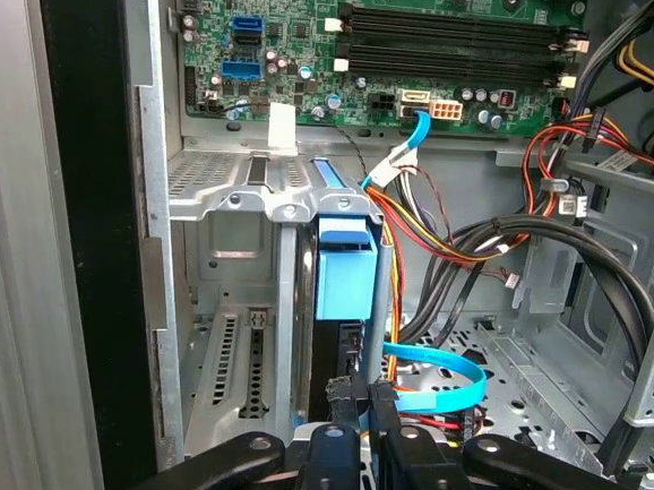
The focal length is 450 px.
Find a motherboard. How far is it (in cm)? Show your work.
Position in the image: (366, 43)
Edges: (180, 41), (586, 48)
Size in the image = sqrt((586 - 180)^2 + (48 - 41)^2) = 406 px
Physical size: about 24.0 cm
Distance from the camera = focal length * physical size / size in the image = 450 * 24.0 / 406 = 26.6 cm
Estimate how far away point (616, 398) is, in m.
0.25
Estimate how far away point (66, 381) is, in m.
0.34
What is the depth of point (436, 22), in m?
0.27
